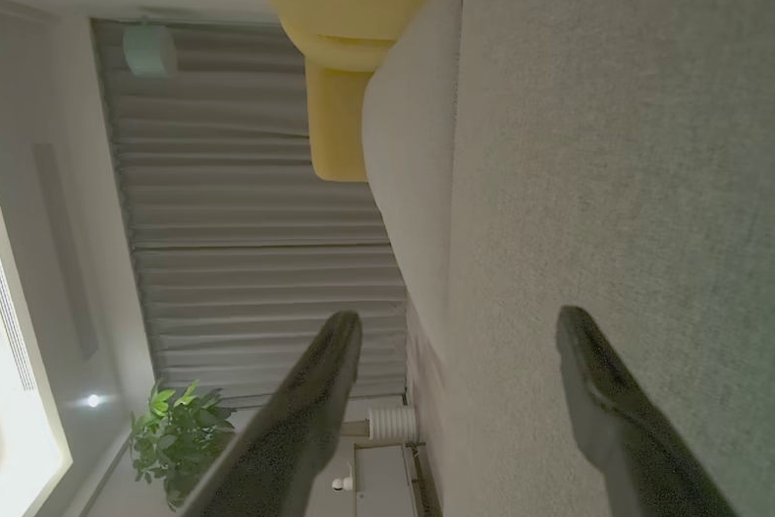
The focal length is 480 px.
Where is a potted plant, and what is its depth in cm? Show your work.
Pixel: (182, 430)
Opposite edges: (143, 478), (204, 395)
Size in the image = √((204 - 143)² + (478 - 395)²) = 103 px
Real size ≈ 68.0 cm
Depth = focal length · real size / size in the image = 480 · 68.0 / 103 = 316.9 cm
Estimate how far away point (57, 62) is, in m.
3.071
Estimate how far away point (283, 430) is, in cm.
7.5
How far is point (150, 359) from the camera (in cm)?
384.9
